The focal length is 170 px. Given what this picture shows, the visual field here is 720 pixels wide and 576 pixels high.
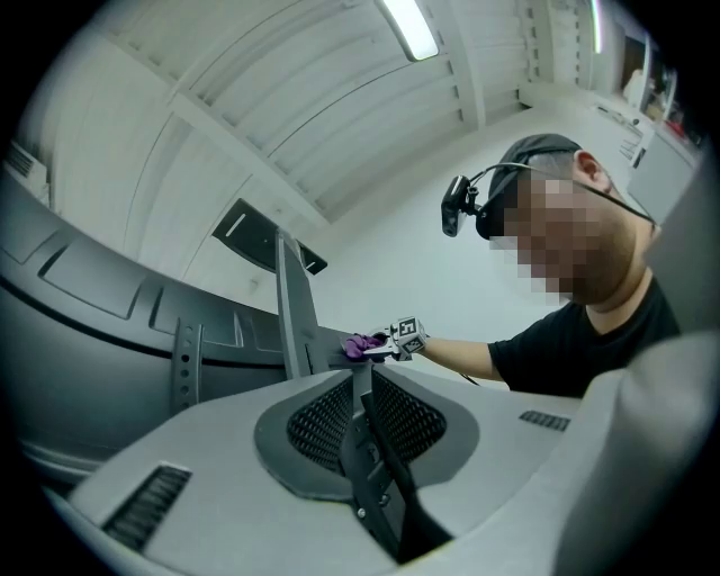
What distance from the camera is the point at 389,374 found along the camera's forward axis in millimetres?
95

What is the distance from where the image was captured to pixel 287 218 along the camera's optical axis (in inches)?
51.75

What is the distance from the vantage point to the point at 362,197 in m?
1.428

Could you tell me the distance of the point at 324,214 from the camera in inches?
55.81

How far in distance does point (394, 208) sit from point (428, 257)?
522 millimetres

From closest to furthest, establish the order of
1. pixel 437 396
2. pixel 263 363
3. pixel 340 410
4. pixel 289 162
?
pixel 437 396 → pixel 340 410 → pixel 263 363 → pixel 289 162

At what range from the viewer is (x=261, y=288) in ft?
5.787

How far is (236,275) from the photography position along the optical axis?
4.891ft

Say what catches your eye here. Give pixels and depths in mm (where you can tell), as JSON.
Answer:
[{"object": "column", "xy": [294, 316]}, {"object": "cloth", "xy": [363, 343], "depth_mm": 482}]

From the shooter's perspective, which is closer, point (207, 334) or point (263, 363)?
point (207, 334)

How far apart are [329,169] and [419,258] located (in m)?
0.959

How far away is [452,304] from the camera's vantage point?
3.182 ft

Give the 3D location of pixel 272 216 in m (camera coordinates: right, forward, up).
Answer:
(-0.736, 1.247, 0.582)

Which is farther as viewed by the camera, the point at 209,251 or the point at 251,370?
the point at 209,251

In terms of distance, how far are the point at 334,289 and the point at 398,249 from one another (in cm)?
62.0

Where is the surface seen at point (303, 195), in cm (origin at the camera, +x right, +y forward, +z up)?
(-46.4, 120.1, 72.4)

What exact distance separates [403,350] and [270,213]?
4.574ft

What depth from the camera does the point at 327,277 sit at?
1476mm
